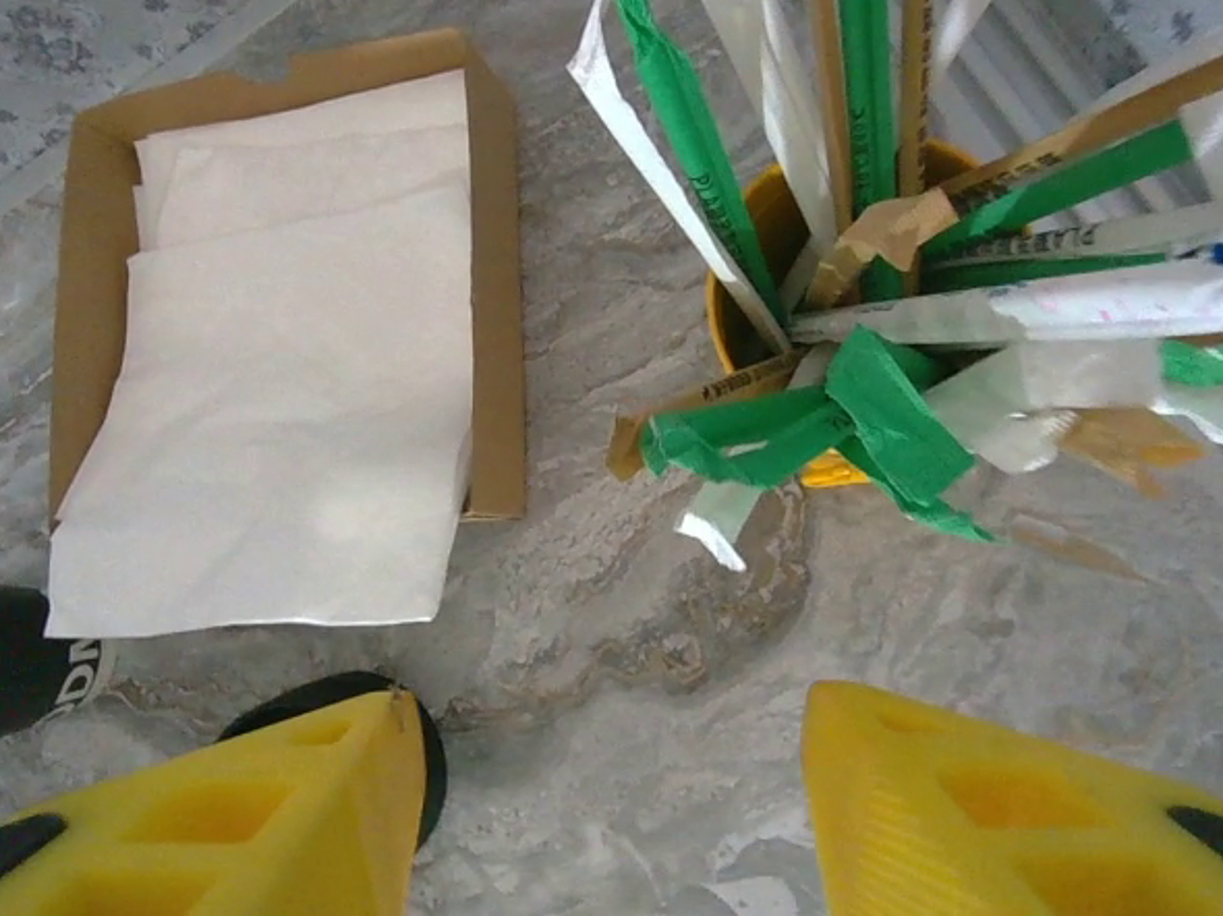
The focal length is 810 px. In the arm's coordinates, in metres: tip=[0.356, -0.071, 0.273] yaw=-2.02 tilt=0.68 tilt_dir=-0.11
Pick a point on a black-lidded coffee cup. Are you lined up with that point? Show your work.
Black-lidded coffee cup: at (9, 678)
Going straight down, the gripper lands at: (774, 614)
Error right in the picture ≈ -0.328 m
Error up in the picture ≈ -0.022 m
Picture right, in the arm's axes = (cos(yaw), sin(yaw)) = (cos(-2.02), sin(-2.02)) = (-0.434, -0.901)
Picture up, in the arm's axes = (-sin(yaw), cos(yaw)) = (0.901, -0.434)
Move = error right × picture right + error up × picture up = -0.328 × (-0.434, -0.901) + (-0.022) × (0.901, -0.434) = (0.123, 0.305) m
Target = tip + move = (0.356, -0.071) + (0.123, 0.305) = (0.479, 0.234) m
Distance to move = √(0.123² + 0.305²) = 0.329 m
Lined up (within 0.02 m)? 0.329 ≥ 0.02, so no
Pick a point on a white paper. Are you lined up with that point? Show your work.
White paper: at (272, 475)
Going straight down, the gripper lands at: (774, 614)
Error right in the picture ≈ -0.204 m
Error up in the picture ≈ 0.062 m
Picture right, in the arm's axes = (cos(yaw), sin(yaw)) = (cos(-2.02), sin(-2.02)) = (-0.434, -0.901)
Picture up, in the arm's axes = (-sin(yaw), cos(yaw)) = (0.901, -0.434)
Move = error right × picture right + error up × picture up = -0.204 × (-0.434, -0.901) + 0.062 × (0.901, -0.434) = (0.144, 0.157) m
Target = tip + move = (0.356, -0.071) + (0.144, 0.157) = (0.500, 0.086) m
Distance to move = √(0.144² + 0.157²) = 0.213 m
Lined up (within 0.02 m)? 0.213 ≥ 0.02, so no
